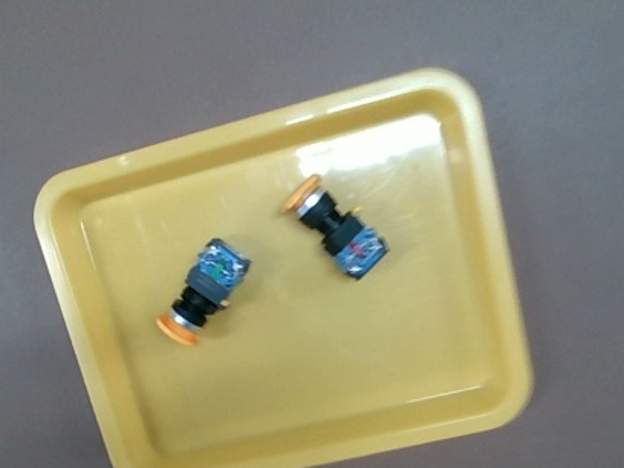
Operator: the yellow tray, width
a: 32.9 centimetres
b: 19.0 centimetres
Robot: a
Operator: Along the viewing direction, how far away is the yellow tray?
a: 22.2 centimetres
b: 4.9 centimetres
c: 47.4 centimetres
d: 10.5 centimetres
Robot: c
